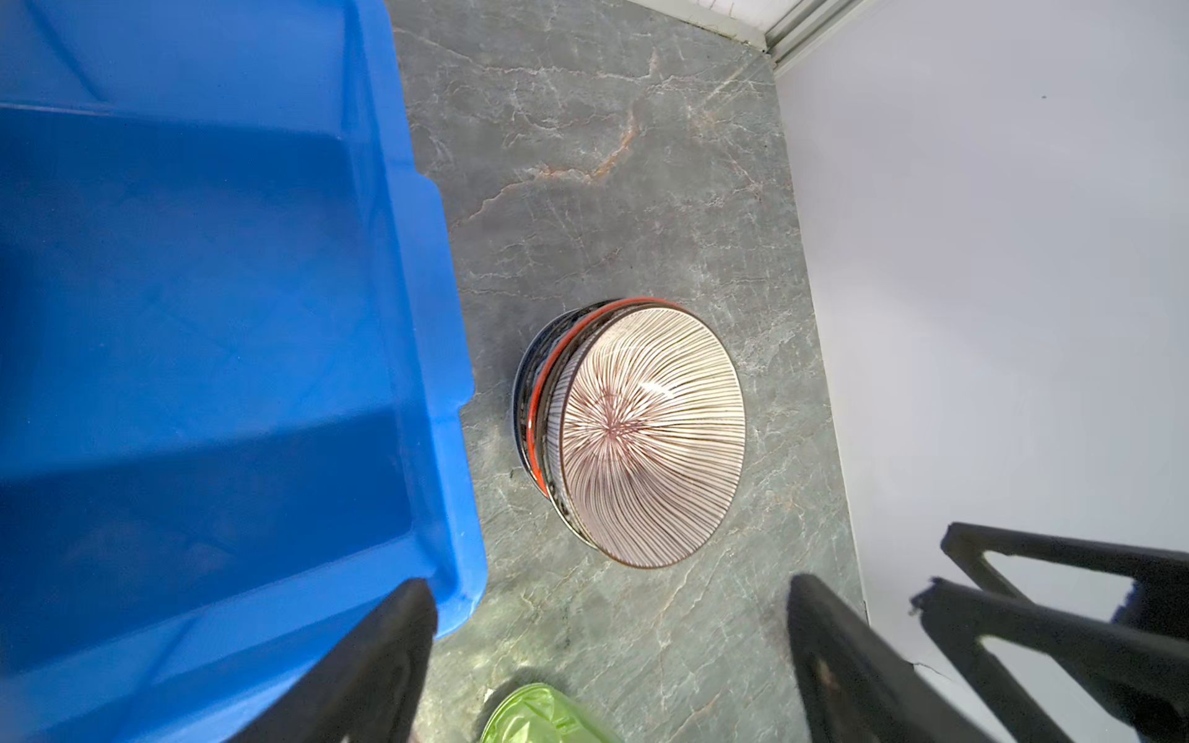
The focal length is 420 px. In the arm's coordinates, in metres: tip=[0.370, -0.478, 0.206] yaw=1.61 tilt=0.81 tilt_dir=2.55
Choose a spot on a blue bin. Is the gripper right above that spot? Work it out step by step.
Blue bin: at (237, 385)
Going straight down, the gripper lands at: (482, 534)
Error right in the picture: about -0.095 m
Error up in the picture: about 0.060 m
Picture right, in the arm's axes = (cos(yaw), sin(yaw)) = (cos(1.61), sin(1.61)) = (-0.039, 0.999)
Picture up, in the arm's axes = (-sin(yaw), cos(yaw)) = (-0.999, -0.039)
Move = error right * picture right + error up * picture up = -0.095 * (-0.039, 0.999) + 0.060 * (-0.999, -0.039) = (-0.056, -0.097) m
Target = tip + move = (0.370, -0.478) + (-0.056, -0.097) = (0.314, -0.575) m
Distance to move = sqrt((-0.056)^2 + (-0.097)^2) = 0.112 m
Lined up (within 0.02 m)? 0.112 >= 0.02, so no
